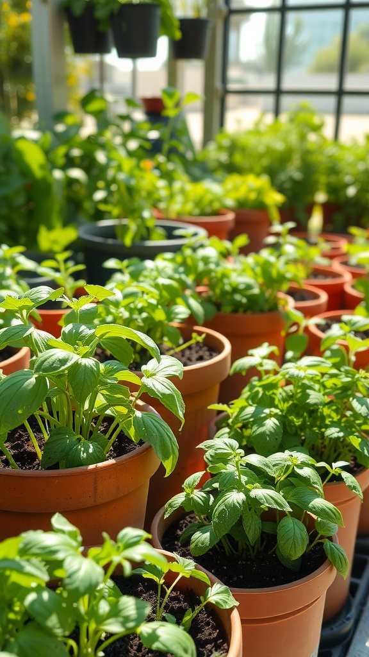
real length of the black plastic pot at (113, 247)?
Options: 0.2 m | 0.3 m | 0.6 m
0.3 m

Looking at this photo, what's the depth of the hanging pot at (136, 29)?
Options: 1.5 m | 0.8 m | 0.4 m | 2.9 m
2.9 m

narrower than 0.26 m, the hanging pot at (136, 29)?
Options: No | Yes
Yes

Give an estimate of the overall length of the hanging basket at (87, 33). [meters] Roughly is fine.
0.2 m

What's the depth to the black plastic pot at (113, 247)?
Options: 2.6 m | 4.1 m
2.6 m

